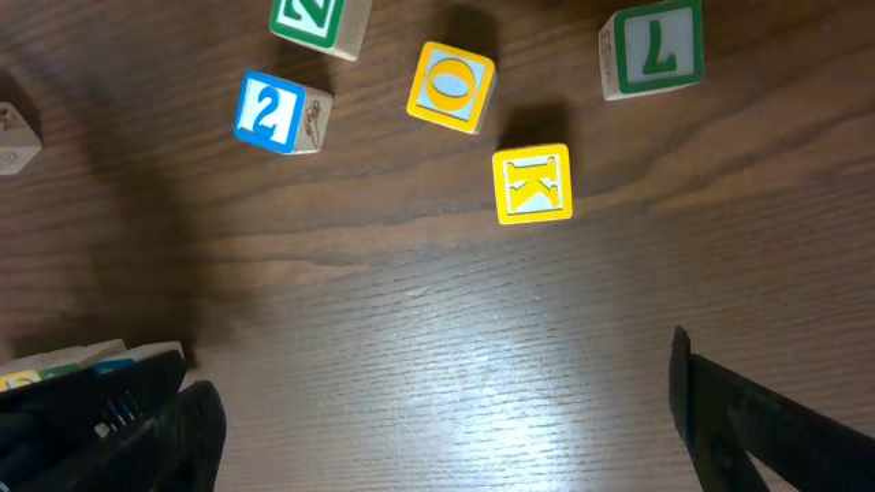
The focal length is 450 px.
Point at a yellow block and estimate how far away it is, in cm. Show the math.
Position in the image: (533, 168)
Opposite edges: (495, 188), (571, 180)
Size in pixels = √((571 - 495)² + (188 - 180)²) = 76 px
Physical size ≈ 3.0 cm
Depth = focal length × physical size / size in pixels = 450 × 3.0 / 76 = 17.8 cm
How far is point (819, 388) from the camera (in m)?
0.21
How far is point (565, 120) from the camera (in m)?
0.20
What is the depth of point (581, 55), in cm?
19.4
